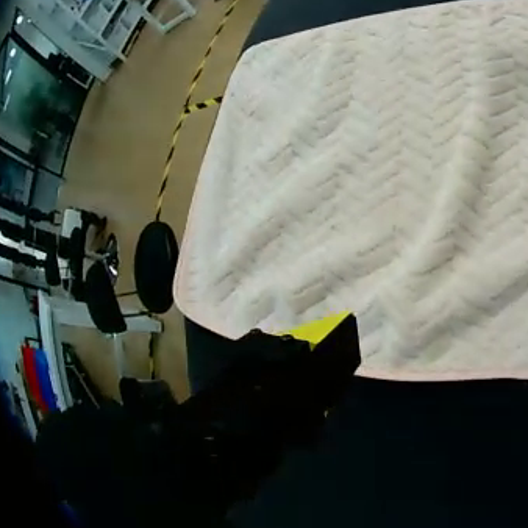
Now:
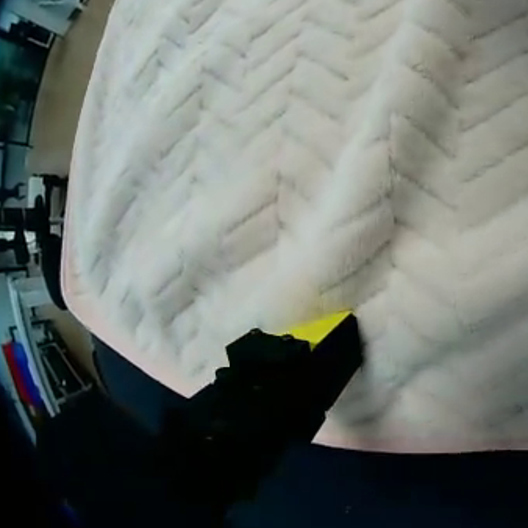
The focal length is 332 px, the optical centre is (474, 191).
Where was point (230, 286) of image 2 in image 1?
[357, 286]
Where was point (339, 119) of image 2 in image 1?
[426, 200]
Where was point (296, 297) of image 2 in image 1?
[394, 292]
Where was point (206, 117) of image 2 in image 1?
[341, 193]
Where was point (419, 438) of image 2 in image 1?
[462, 370]
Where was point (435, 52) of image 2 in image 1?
[472, 167]
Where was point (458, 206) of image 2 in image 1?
[485, 241]
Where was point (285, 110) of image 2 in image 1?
[395, 193]
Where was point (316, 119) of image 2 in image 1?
[413, 199]
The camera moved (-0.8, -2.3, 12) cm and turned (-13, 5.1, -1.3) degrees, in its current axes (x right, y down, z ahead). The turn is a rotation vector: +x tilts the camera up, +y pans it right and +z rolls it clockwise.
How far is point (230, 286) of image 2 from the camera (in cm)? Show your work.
In image 1: (357, 286)
Lens distortion: too large to triangulate
Estimated depth ~ 10.2 cm
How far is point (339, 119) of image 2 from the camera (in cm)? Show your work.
In image 1: (426, 200)
Lens distortion: too large to triangulate
Estimated depth ~ 10.6 cm
